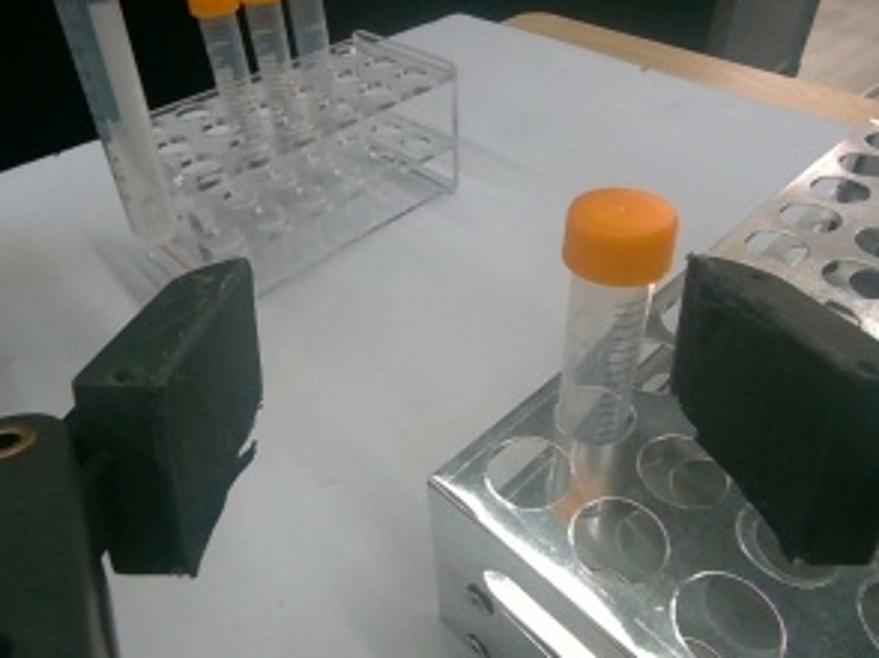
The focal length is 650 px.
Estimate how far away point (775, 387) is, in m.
0.08
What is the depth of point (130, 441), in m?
0.07
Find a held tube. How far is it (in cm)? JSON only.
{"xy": [109, 91], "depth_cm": 18.6}
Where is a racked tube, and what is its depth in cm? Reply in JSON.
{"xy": [611, 321], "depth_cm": 13.2}
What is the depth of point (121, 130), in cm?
19.2
